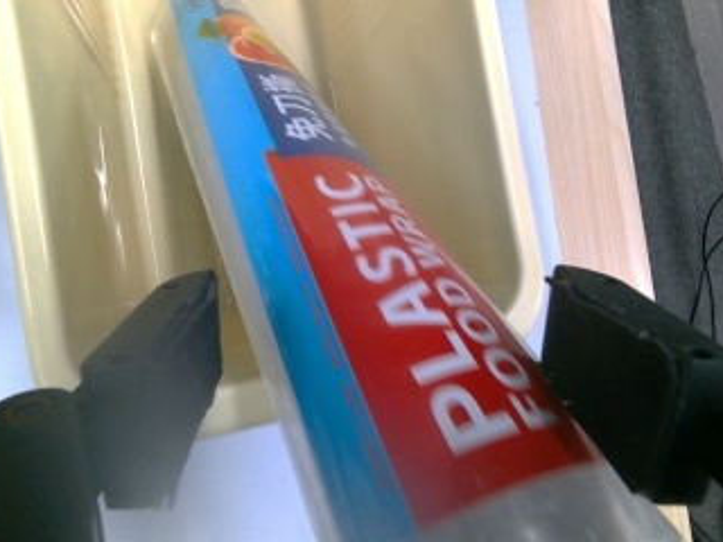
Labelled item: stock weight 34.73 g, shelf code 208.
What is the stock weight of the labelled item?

34.73 g

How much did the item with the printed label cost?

Can't tell from the photo

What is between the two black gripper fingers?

A package of plastic food wrap

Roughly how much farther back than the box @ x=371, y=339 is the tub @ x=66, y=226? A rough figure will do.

6 cm

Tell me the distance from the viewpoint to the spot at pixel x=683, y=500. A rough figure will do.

7 cm

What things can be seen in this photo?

A package of plastic food wrap, two black gripper fingers, a cream tub, a pale wooden edge, dark grey fabric-like flooring and a thin black cable.

